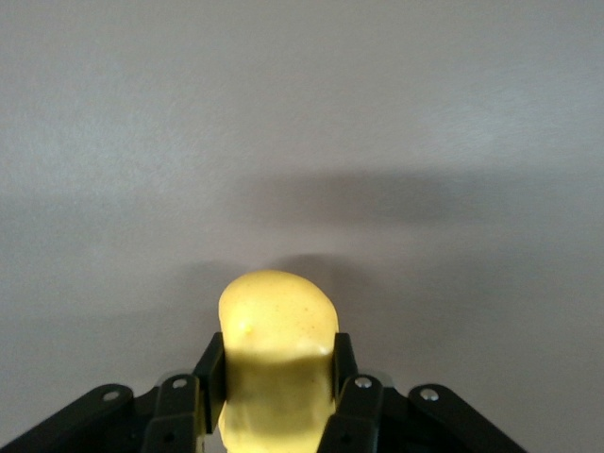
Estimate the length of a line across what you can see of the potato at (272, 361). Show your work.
Actual size ≈ 4.1 cm
Edge pixels: (225, 361), (332, 362)
Apparent size = sqrt((332 - 225)^2 + (362 - 361)^2) = 107 px
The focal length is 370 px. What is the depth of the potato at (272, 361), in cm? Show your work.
Distance = focal length * actual size / apparent size = 370 * 4.1 / 107 = 14.2 cm
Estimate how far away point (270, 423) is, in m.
0.133
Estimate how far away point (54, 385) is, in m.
0.197
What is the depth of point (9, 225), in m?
0.189
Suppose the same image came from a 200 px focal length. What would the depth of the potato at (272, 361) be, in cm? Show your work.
Distance = focal length * actual size / apparent size = 200 * 4.1 / 107 = 7.7 cm
